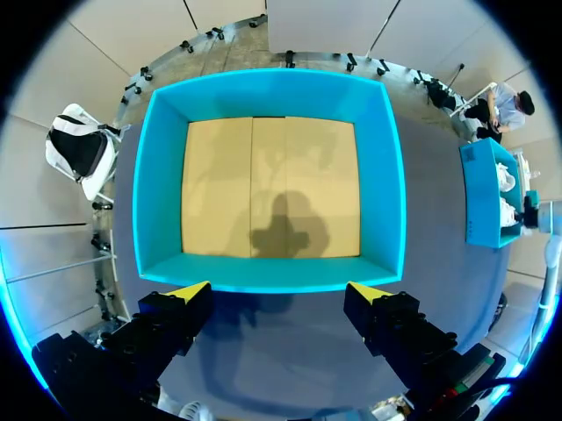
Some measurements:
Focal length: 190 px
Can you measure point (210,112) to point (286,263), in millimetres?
321 millimetres
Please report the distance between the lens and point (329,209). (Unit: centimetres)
34.0 centimetres
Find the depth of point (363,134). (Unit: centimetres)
30.4 centimetres
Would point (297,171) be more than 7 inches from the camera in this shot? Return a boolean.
true
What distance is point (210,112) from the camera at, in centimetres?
30.9 centimetres
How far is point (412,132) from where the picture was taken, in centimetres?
34.6 centimetres
